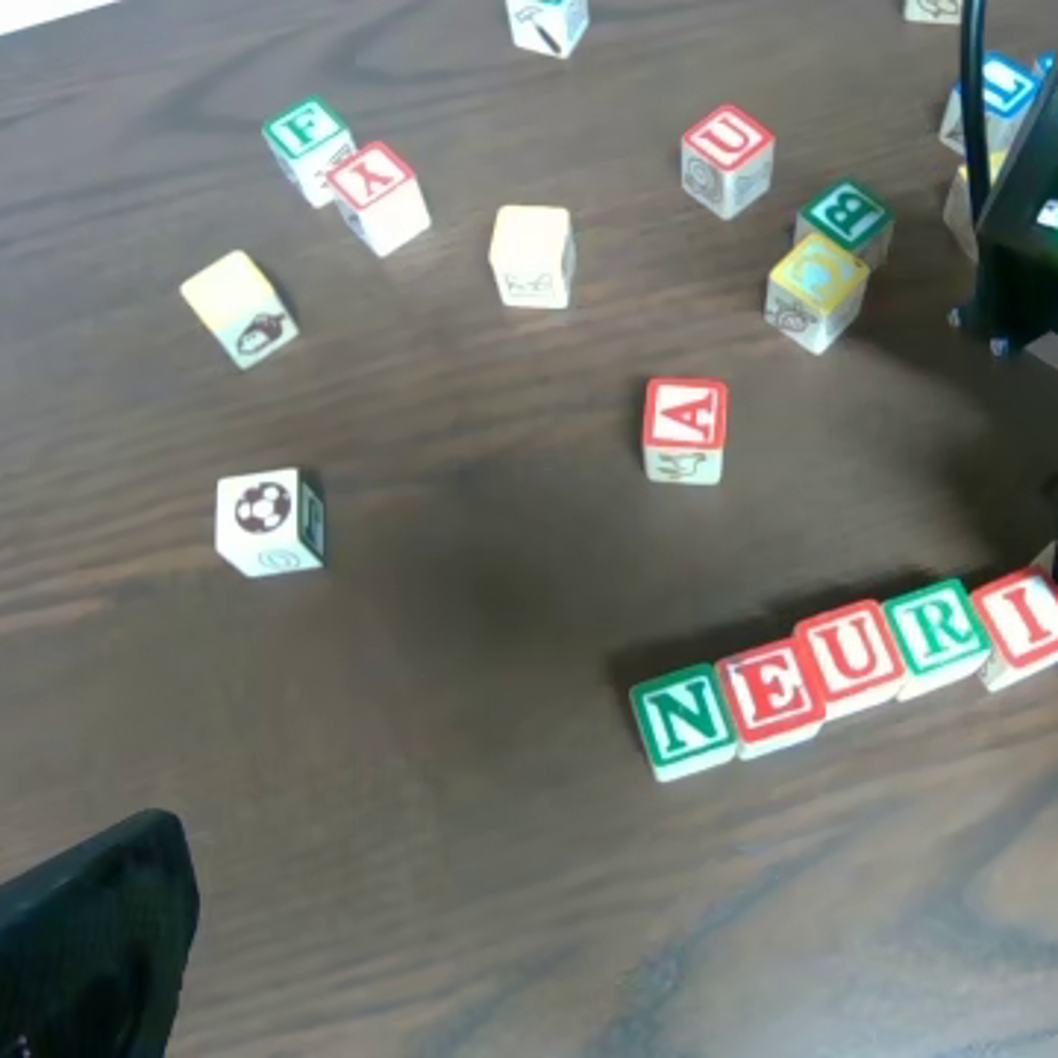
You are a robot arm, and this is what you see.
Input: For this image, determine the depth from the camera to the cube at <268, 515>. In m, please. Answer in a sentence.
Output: Relative to the camera, the cube at <268, 515> sits at a depth of 0.349 metres.
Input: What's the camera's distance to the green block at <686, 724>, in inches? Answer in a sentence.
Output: Looking through the camera, the green block at <686, 724> is about 12.4 inches away.
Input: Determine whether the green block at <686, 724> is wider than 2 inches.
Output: nope
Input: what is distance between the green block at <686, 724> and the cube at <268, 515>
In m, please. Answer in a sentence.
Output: The 3D distance between the green block at <686, 724> and the cube at <268, 515> comes to 0.170 metres.
